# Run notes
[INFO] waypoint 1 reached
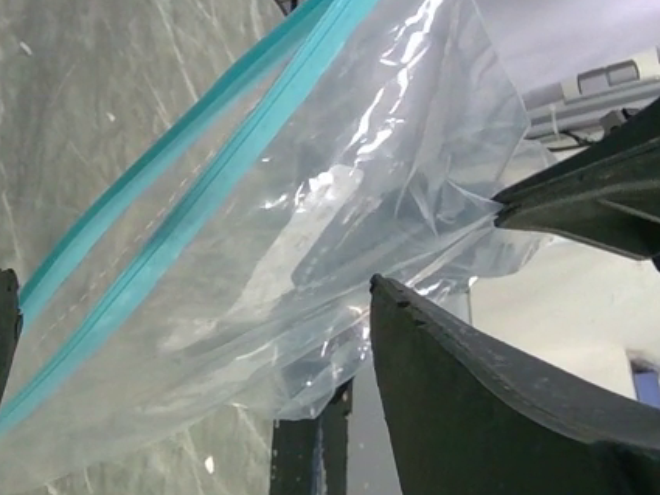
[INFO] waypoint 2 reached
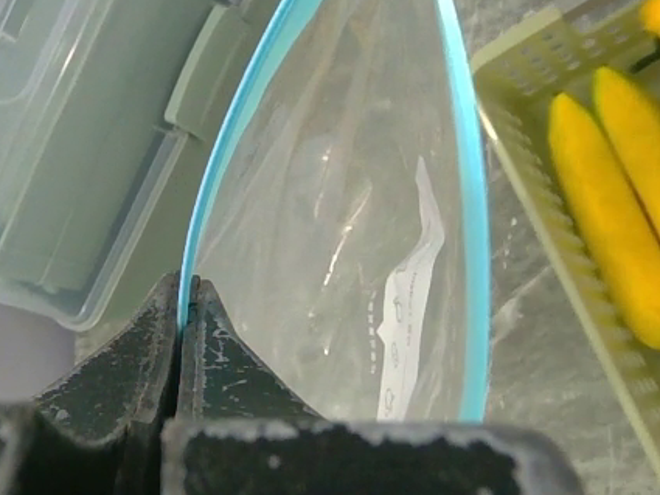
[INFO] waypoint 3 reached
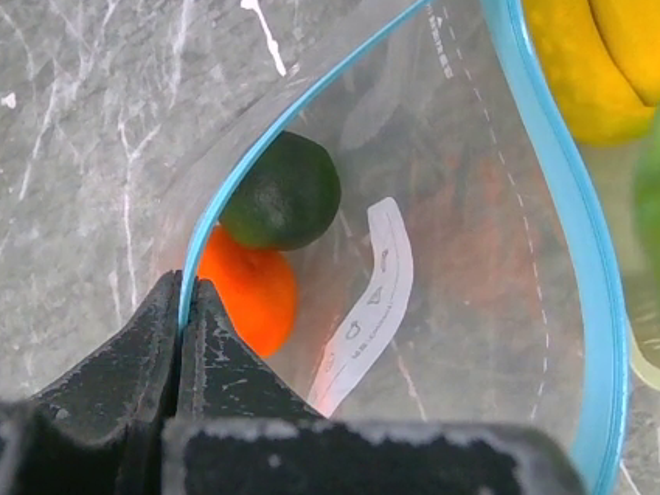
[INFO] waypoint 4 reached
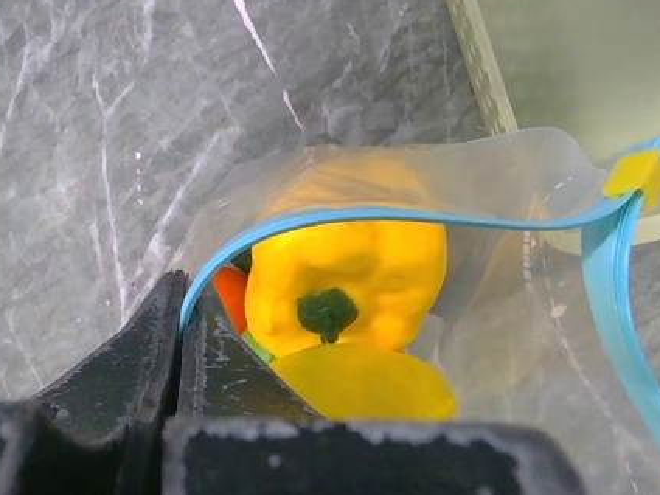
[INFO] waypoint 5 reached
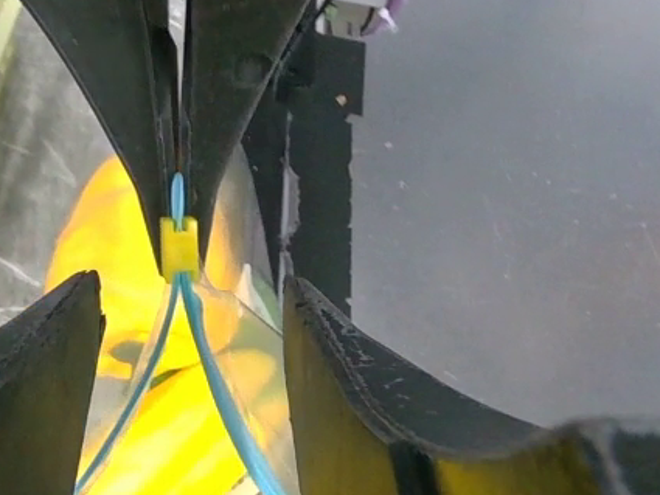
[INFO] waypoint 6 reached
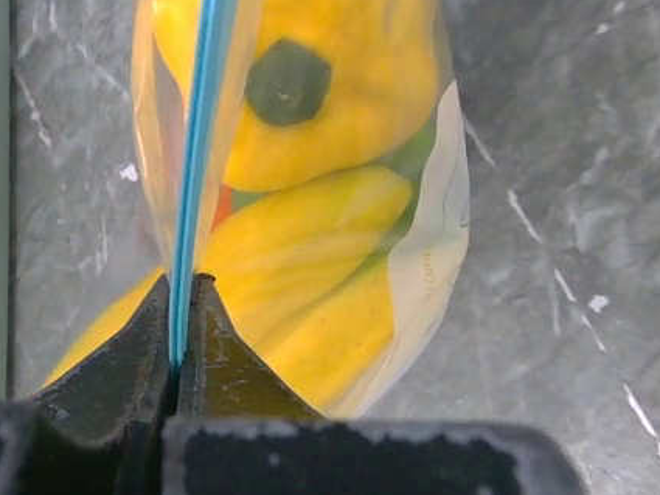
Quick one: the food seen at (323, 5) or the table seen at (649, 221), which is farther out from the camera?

the table

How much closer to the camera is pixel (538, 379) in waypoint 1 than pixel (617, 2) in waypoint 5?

56.0 cm

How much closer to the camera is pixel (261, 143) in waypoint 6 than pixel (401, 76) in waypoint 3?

21.8 cm

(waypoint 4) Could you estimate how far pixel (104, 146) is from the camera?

41.6 cm

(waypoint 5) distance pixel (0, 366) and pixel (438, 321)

45.5 cm

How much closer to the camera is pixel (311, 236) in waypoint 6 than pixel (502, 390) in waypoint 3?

19.0 cm

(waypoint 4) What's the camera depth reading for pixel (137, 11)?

42.0 cm

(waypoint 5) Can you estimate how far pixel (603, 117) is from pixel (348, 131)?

23.8 cm

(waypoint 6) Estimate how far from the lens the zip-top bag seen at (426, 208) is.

18.6 cm

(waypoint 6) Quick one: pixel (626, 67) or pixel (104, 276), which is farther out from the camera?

pixel (104, 276)

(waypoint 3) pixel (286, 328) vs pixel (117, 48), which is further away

pixel (117, 48)

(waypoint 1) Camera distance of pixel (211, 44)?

50.1 cm

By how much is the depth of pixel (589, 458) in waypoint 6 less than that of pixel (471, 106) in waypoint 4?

7.1 cm

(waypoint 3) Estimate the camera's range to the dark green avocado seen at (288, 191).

29.2 cm

